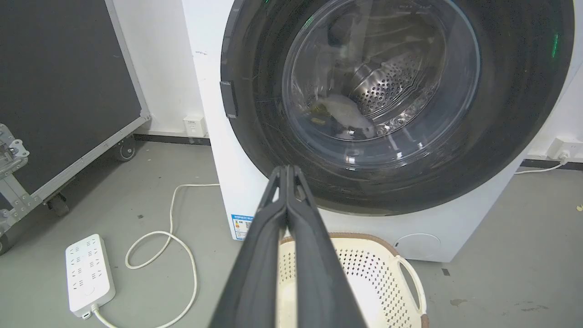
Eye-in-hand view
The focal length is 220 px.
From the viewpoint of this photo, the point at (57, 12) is 0.645 m away.
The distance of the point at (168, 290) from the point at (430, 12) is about 0.806 m.
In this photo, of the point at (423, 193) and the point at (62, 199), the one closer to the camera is the point at (423, 193).
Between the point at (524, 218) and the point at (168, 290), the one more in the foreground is the point at (168, 290).
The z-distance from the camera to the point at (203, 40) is 0.357 m.
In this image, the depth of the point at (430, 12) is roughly 0.301 m.
